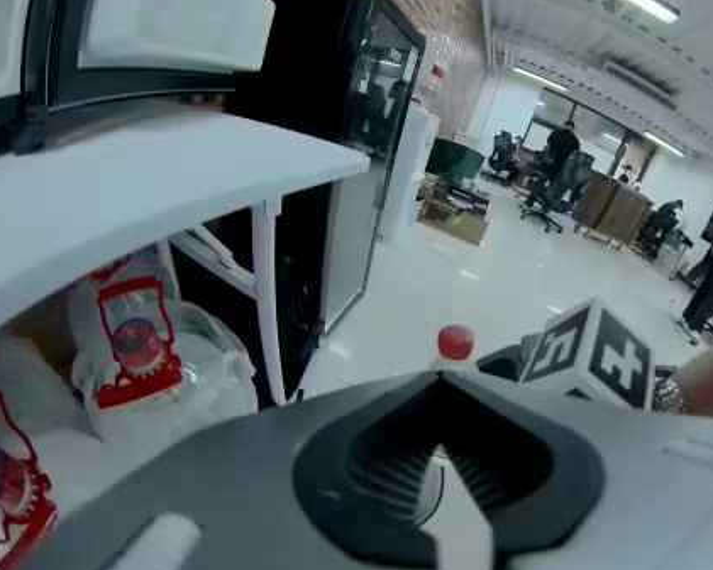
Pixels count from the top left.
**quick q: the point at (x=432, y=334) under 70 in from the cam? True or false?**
True

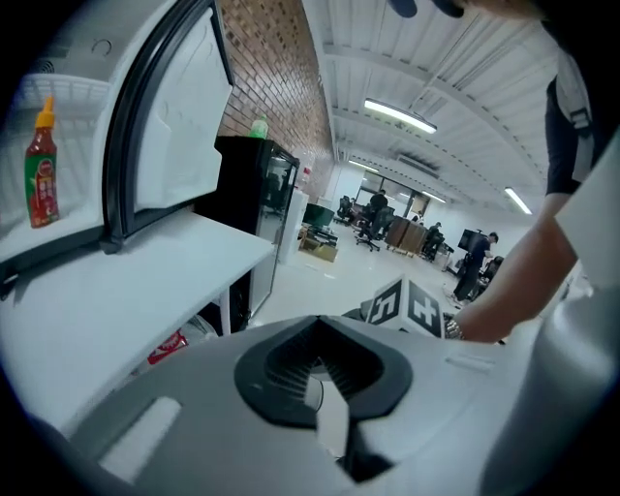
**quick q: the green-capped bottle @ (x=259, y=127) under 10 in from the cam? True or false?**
False

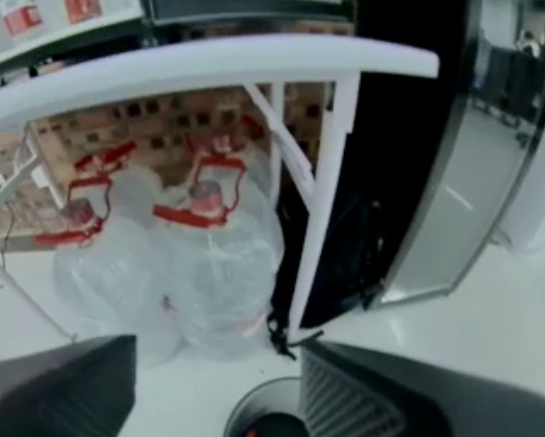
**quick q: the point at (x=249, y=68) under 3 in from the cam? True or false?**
False

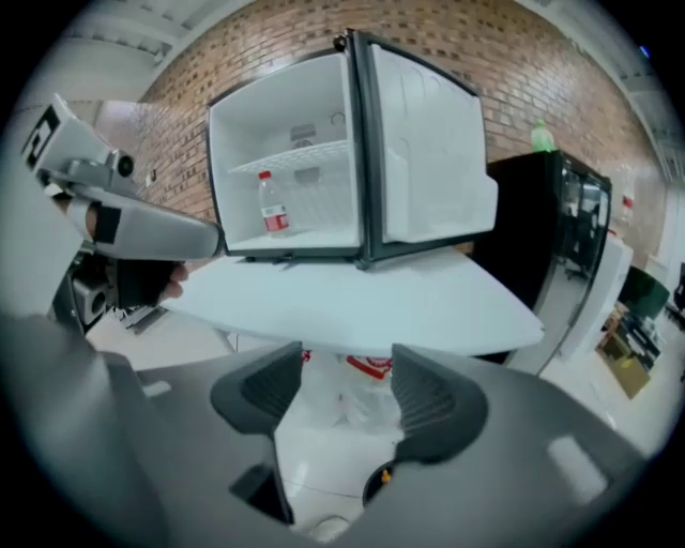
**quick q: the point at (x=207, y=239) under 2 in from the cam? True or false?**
False

